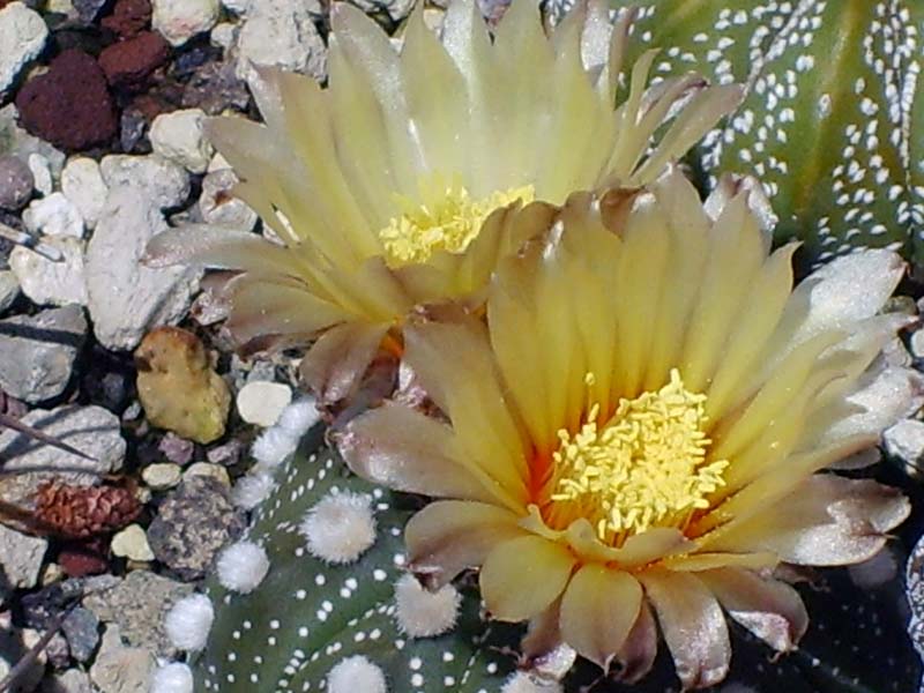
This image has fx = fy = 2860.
### How much is the width of the brown-tipped petal at pixel (x=820, y=522) (millimeters)?
8

### Do you know how wide the dark red lava rock at pixel (x=69, y=103) is (millimeters)?
12

### How much does the gray stone at pixel (x=128, y=277) measure along its longest side (millimeters)?
21

### Which is the more faraway one, the gray stone at pixel (x=128, y=277) or the pale yellow petal at pixel (x=600, y=612)?
gray stone

